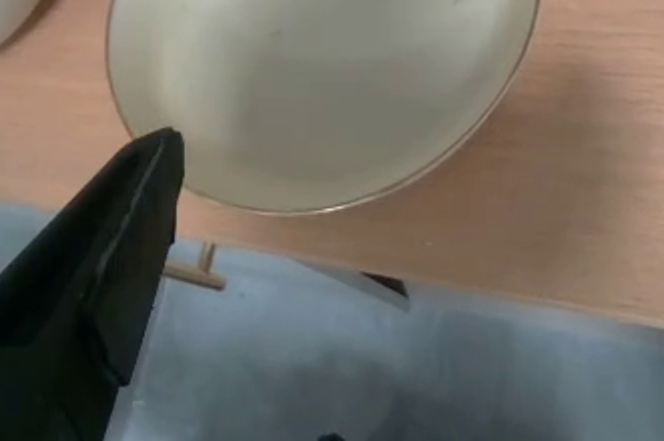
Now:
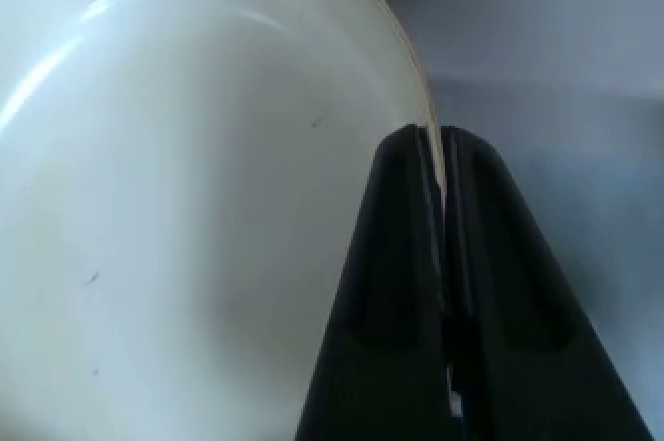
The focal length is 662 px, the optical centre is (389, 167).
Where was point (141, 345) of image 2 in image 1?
out of view
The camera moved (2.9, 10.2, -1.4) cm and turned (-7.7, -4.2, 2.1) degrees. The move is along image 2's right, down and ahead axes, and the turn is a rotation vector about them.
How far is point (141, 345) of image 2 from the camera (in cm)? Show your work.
Match in image 1: out of view, so can't triangulate
Estimated depth ~ 17.1 cm
